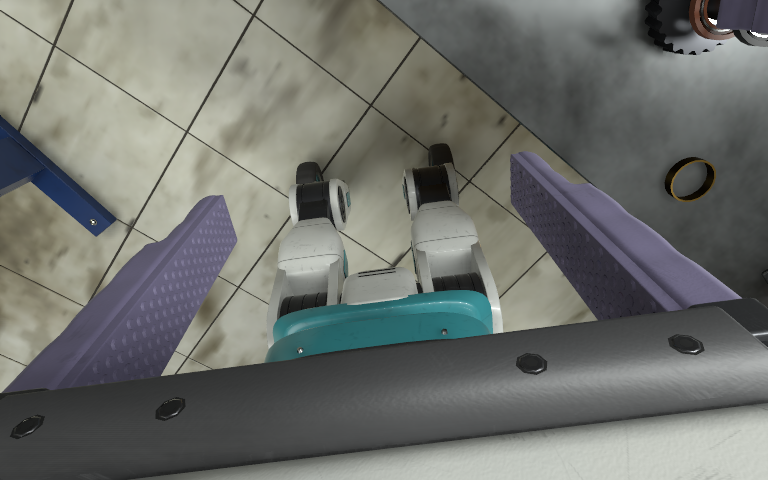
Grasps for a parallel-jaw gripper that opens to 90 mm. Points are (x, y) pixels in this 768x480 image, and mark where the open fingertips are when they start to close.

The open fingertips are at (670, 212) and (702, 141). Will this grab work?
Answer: Yes

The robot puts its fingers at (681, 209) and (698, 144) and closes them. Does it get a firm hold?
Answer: Yes

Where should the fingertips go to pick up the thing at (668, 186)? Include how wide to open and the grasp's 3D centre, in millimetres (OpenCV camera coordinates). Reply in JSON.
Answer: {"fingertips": [[666, 205], [709, 150]], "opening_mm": 72, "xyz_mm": [346, -70, 516]}

